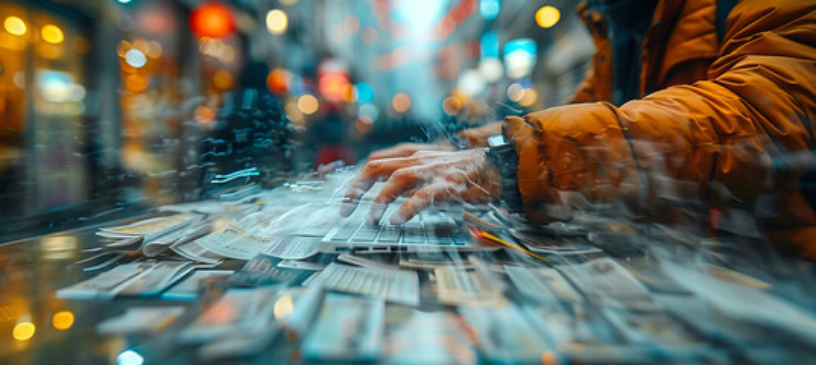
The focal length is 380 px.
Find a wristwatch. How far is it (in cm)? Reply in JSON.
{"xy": [506, 171], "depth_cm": 33.6}
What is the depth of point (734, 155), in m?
0.29
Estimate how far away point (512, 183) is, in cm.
33.5
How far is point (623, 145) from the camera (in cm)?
30.0
